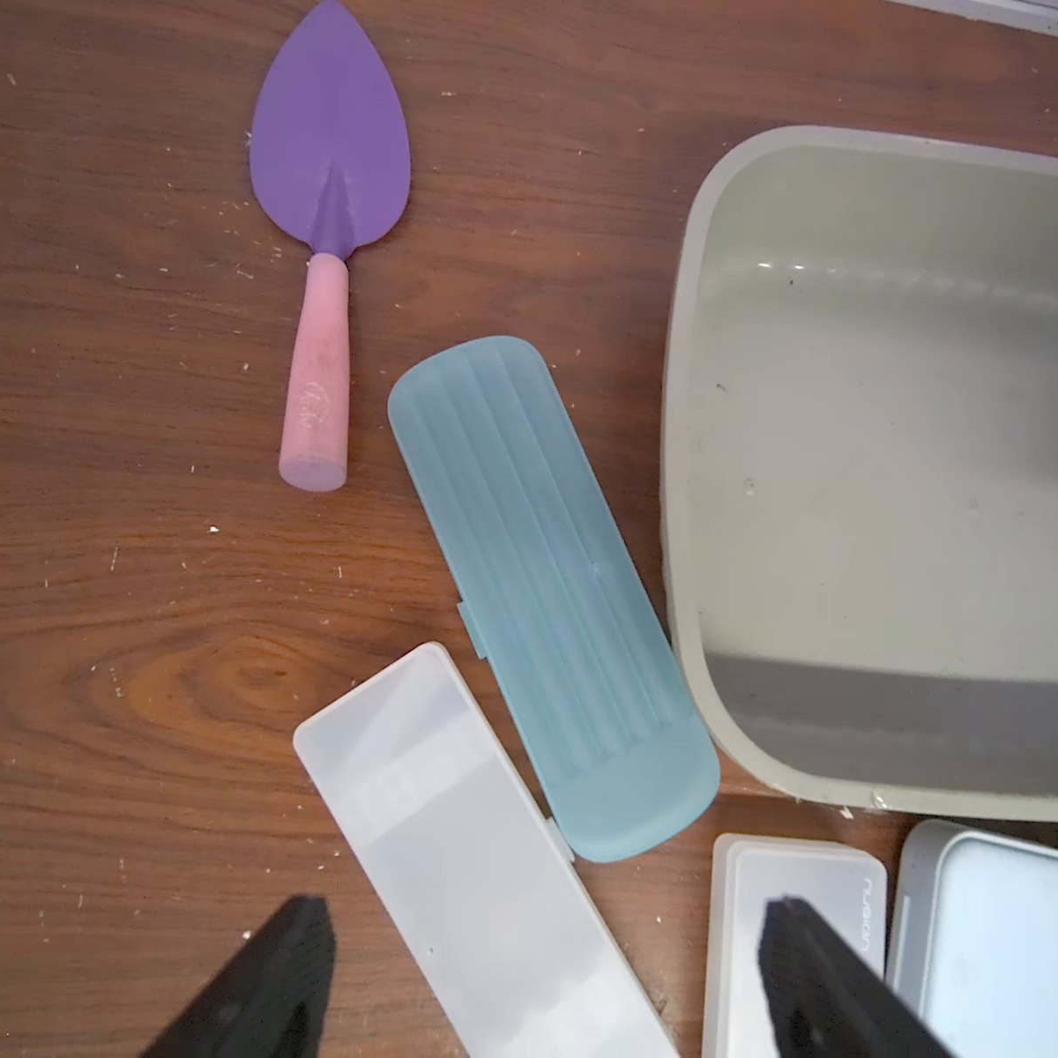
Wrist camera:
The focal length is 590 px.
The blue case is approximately 7.8cm in width.
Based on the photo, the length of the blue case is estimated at 22.4cm.
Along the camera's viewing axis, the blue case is 26.6cm out.
